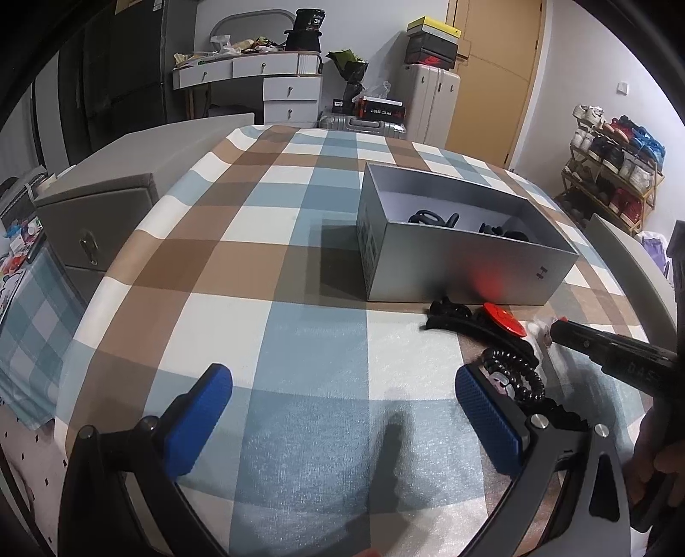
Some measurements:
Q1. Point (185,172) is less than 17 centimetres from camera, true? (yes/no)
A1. no

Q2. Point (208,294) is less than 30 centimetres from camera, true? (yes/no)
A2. yes

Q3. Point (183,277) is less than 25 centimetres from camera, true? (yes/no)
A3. yes

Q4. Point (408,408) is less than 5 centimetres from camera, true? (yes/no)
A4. no

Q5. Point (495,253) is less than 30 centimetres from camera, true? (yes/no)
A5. yes

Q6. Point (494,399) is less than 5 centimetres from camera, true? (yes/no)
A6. no

